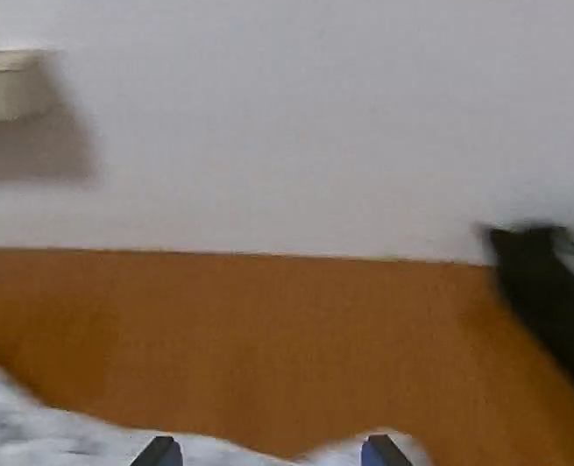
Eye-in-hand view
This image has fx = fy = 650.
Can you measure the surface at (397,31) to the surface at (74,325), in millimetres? Roughly 211 millimetres.
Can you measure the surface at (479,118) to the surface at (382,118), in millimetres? Roughly 52 millimetres.
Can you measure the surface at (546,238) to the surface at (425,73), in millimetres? Roughly 107 millimetres.
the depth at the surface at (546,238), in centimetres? Roughly 33.1 centimetres.
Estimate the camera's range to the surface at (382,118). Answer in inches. Roughly 13.3 inches.
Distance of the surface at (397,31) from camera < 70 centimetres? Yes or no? Yes.
